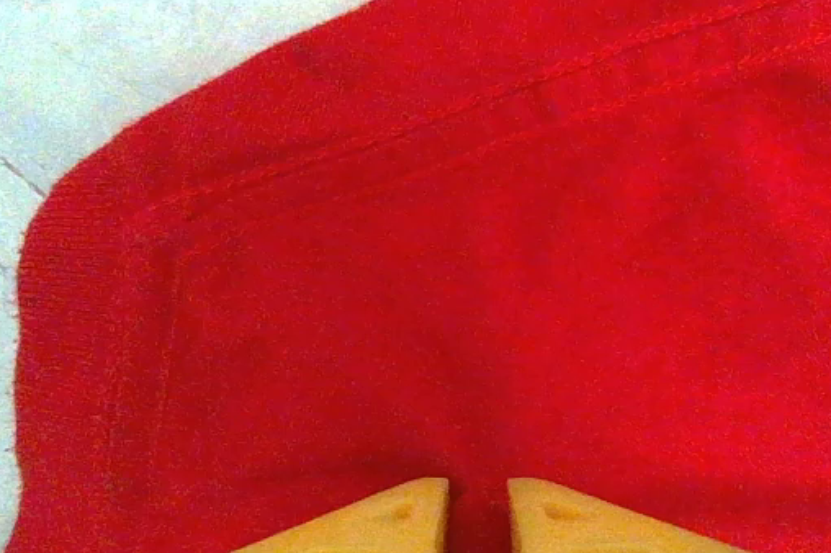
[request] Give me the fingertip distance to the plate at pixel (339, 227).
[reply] The camera can't see the plate from here.
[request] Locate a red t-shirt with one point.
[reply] (581, 236)
